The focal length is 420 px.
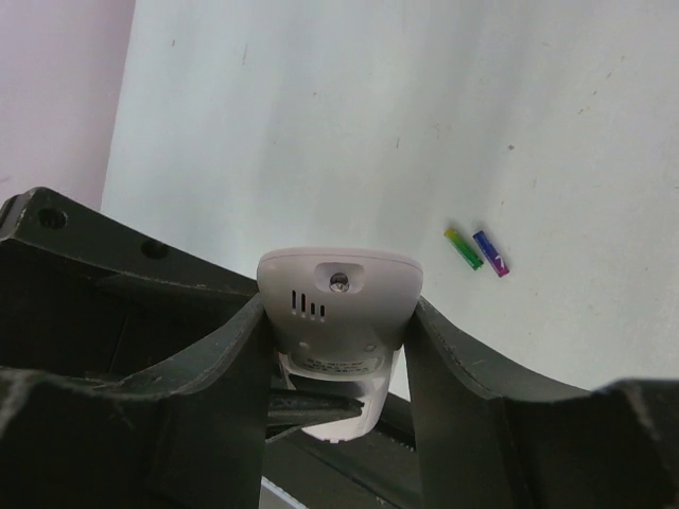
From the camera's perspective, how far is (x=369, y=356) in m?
0.130

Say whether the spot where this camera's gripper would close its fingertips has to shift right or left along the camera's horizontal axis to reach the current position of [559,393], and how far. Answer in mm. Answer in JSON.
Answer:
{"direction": "right", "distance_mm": 34}

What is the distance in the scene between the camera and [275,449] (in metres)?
0.469

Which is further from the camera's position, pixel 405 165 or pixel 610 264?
pixel 405 165

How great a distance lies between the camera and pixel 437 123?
1.255ft

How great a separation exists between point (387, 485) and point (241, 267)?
0.286m

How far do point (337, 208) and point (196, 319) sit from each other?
0.268 meters

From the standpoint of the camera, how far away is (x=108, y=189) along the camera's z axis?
0.638 metres

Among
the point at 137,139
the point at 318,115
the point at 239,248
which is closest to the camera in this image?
the point at 318,115

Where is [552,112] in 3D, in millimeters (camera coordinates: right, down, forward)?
(170, -118, 336)

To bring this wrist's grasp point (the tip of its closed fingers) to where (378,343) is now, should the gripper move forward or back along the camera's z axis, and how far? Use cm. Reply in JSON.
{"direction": "back", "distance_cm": 2.5}

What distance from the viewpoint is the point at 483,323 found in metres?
0.361

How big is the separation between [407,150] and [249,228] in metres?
0.210

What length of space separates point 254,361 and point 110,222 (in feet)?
0.289

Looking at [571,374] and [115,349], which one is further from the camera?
[571,374]

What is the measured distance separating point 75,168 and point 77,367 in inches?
24.04

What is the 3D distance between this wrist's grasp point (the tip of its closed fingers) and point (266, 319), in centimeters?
3.5

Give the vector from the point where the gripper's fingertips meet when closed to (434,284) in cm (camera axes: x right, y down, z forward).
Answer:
(8.4, 0.8, 23.4)

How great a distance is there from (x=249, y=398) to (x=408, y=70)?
0.377 meters

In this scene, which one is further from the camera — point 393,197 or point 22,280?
point 393,197

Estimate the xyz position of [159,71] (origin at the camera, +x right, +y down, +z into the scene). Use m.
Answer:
(-0.261, -0.263, 0.581)

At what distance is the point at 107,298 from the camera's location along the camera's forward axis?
162mm

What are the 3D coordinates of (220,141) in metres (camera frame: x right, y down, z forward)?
(-0.156, -0.146, 0.521)

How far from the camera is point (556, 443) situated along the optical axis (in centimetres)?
4.7

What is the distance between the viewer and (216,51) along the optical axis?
1.723 ft

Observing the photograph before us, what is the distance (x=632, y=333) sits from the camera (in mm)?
308

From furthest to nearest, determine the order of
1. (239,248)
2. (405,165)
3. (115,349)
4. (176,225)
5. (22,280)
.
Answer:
(176,225) > (239,248) > (405,165) > (115,349) > (22,280)
